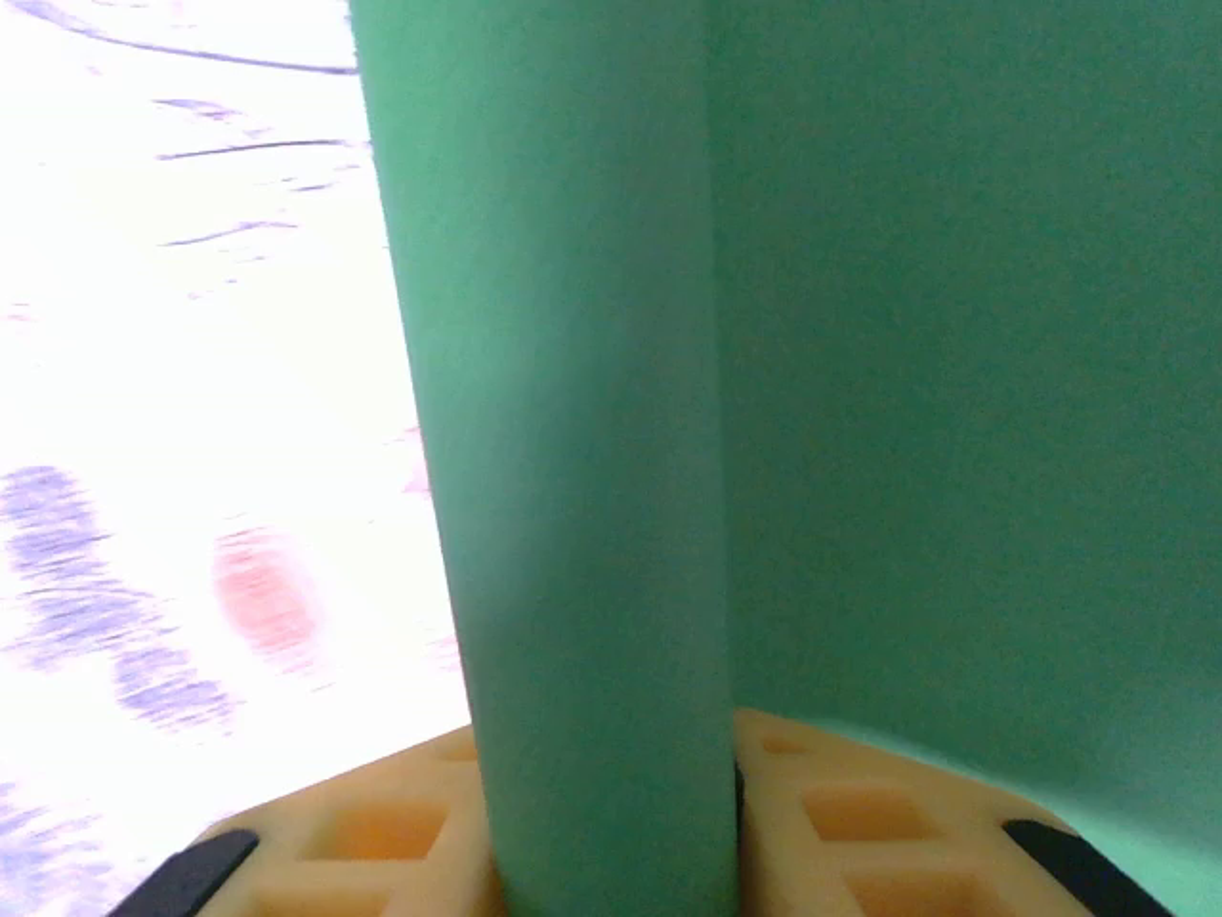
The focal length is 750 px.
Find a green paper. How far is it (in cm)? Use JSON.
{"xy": [541, 142], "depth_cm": 4.4}
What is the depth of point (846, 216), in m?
0.080
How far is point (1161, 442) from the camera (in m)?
0.075
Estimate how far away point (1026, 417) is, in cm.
7.9
